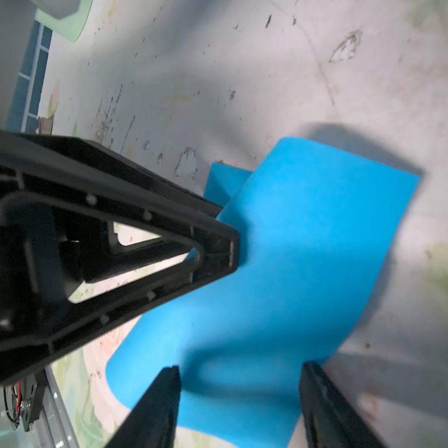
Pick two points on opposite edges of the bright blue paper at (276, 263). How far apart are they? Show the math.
Real size ≈ 12.1 cm
Edges: (184, 426), (340, 151)
Size in pixels = √((340 - 184)² + (426 - 151)²) = 316 px
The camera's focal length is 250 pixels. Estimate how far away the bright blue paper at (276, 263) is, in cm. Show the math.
Distance = focal length × real size / size in pixels = 250 × 12.1 / 316 = 9.6 cm
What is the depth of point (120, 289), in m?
0.078
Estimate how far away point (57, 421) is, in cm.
26.3
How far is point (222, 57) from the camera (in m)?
0.147
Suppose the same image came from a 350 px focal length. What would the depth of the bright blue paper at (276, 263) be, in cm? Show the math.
Distance = focal length × real size / size in pixels = 350 × 12.1 / 316 = 13.4 cm
